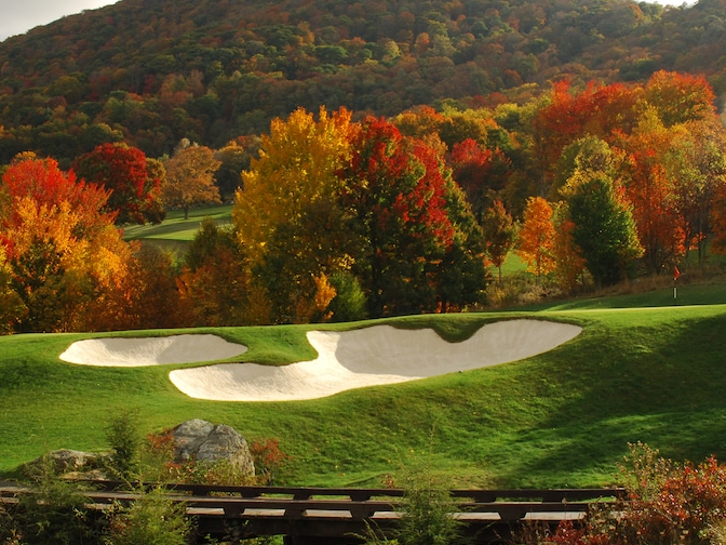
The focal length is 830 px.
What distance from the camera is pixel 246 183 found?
43.5m

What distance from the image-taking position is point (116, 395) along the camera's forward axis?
2378cm

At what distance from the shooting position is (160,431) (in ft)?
66.0

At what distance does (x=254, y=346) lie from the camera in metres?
27.2

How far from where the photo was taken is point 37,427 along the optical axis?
21.4 metres

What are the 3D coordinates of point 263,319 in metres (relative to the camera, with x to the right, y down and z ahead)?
(-4.73, 2.23, 39.33)

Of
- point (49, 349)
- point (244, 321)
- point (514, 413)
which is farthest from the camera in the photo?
point (244, 321)

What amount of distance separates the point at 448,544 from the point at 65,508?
6.93 meters

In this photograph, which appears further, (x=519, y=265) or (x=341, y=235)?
(x=519, y=265)

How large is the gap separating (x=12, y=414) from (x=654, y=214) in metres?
40.3

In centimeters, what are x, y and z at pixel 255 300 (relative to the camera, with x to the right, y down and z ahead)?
(-516, 133, 3993)

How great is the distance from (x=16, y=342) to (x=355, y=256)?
18.7 meters

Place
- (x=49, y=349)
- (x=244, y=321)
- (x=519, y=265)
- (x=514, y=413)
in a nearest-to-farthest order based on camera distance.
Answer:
1. (x=514, y=413)
2. (x=49, y=349)
3. (x=244, y=321)
4. (x=519, y=265)

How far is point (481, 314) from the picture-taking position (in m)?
29.8

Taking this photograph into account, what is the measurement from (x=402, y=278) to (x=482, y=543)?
1280 inches

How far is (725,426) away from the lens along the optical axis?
19519 mm

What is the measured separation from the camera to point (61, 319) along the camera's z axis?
1583 inches

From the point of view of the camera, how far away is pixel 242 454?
18.7 meters

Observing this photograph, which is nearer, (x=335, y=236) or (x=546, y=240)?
(x=335, y=236)

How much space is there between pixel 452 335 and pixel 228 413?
30.6 ft

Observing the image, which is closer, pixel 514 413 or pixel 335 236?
pixel 514 413

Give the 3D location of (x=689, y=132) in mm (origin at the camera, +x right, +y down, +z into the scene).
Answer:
(22188, -9484, 56629)

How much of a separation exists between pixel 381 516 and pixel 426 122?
70.7m
